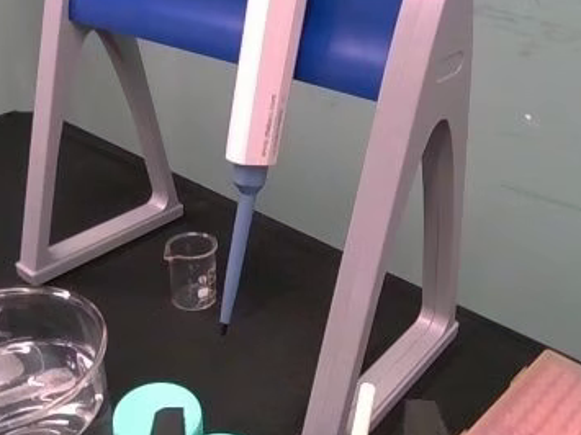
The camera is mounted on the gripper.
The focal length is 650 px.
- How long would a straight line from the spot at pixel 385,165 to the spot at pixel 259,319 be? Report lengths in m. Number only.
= 0.21
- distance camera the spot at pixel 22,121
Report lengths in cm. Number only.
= 81
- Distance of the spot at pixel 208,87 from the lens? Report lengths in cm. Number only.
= 102
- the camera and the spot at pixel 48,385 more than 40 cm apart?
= No.
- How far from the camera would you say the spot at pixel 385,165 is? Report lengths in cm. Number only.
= 31
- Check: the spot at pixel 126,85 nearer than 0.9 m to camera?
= Yes.
